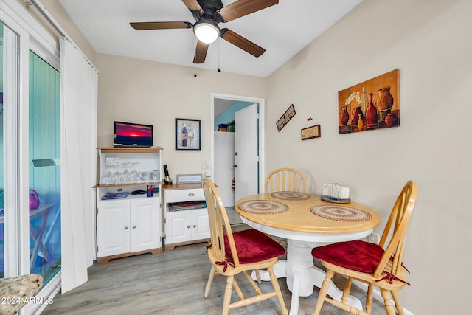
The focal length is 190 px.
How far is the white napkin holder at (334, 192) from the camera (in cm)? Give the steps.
Endpoints: (323, 189), (349, 193)
Real size ≈ 23.5 cm
Apparent size = √((349 − 323)² + (193 − 189)²) = 26 px
Distance = focal length × real size ÷ apparent size = 190 × 23.5 ÷ 26 = 171.7 cm
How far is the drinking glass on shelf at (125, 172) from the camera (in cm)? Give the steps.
Endpoints: (125, 162), (125, 183)
Real size ≈ 26.0 cm
Apparent size = 183 − 162 = 21 px
Distance = focal length × real size ÷ apparent size = 190 × 26.0 ÷ 21 = 235.2 cm
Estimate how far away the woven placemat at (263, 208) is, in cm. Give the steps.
Endpoints: (237, 207), (288, 207)
Real size ≈ 40.0 cm
Apparent size = 288 − 237 = 51 px
Distance = focal length × real size ÷ apparent size = 190 × 40.0 ÷ 51 = 149.0 cm
